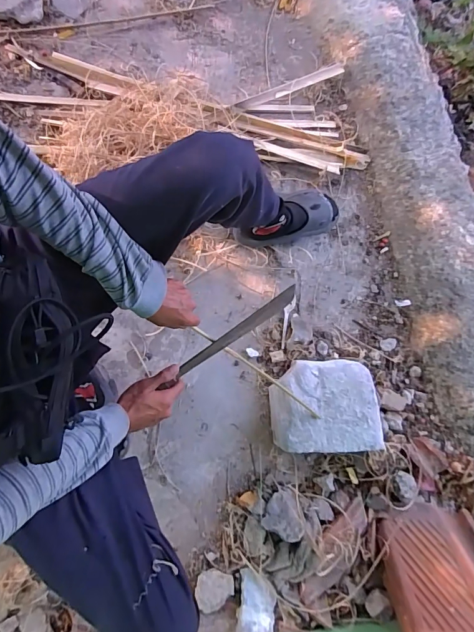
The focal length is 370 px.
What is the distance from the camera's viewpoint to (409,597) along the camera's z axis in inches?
35.03

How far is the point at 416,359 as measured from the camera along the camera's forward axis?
3.585 ft

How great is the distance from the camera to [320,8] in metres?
1.087

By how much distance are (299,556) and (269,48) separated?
1373 mm

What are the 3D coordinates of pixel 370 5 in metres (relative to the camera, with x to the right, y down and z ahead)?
(0.389, -0.948, 1.067)

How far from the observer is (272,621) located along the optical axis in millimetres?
895

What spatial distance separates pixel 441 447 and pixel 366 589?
36.9 centimetres

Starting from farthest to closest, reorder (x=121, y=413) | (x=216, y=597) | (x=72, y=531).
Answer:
(x=216, y=597) → (x=121, y=413) → (x=72, y=531)

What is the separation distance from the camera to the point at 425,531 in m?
0.982

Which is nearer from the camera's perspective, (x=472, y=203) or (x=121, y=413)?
(x=121, y=413)

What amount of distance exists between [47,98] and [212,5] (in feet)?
2.038

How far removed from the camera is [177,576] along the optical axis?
58.3 cm

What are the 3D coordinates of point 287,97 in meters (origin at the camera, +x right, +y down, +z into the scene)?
(0.139, -0.671, 1.062)

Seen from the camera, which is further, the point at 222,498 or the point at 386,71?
the point at 386,71

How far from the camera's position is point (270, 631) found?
0.887 meters

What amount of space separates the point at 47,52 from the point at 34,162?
33.27 inches

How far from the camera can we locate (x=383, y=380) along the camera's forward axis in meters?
1.044

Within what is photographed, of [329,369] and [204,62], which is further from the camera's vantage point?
[204,62]

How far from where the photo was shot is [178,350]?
0.949 metres

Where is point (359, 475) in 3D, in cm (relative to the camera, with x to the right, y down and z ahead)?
(26.8, 35.9, 100.2)

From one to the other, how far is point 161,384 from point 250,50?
1.044 metres

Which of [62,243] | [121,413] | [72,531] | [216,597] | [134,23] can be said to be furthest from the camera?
[134,23]

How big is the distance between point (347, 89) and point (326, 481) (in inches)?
42.81
